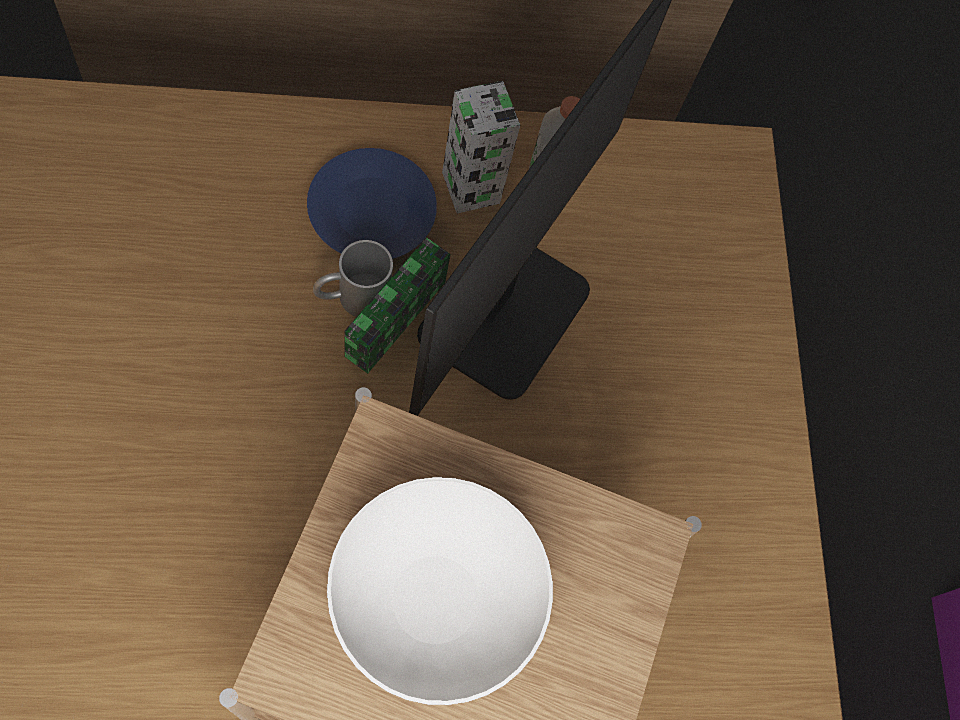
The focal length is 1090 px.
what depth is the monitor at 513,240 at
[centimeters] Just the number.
118

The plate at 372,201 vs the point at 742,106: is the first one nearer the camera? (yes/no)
Yes.

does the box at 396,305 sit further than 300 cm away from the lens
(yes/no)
No.

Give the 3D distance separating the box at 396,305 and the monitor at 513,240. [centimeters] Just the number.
27

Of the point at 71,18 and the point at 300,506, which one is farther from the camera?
point at 71,18

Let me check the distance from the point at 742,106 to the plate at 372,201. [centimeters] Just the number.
123

